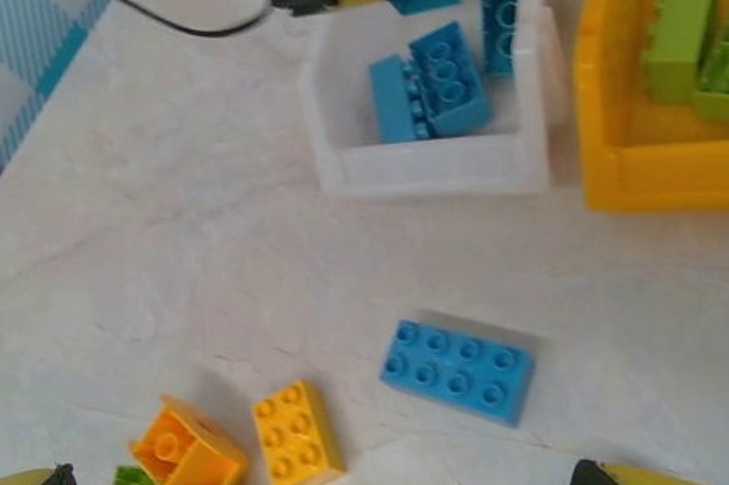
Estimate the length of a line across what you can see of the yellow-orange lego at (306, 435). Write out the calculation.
True size: about 3.6 cm
Edge pixels: (262, 450), (331, 427)
Apparent size = sqrt((331 - 262)^2 + (450 - 427)^2) = 73 px
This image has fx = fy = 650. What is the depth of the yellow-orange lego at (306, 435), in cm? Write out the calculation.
Depth = focal length * true size / apparent size = 650 * 3.6 / 73 = 32.1 cm
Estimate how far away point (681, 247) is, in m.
0.286
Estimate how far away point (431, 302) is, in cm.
33.5
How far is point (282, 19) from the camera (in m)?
0.498
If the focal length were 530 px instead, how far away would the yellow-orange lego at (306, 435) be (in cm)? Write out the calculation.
Depth = focal length * true size / apparent size = 530 * 3.6 / 73 = 26.1 cm
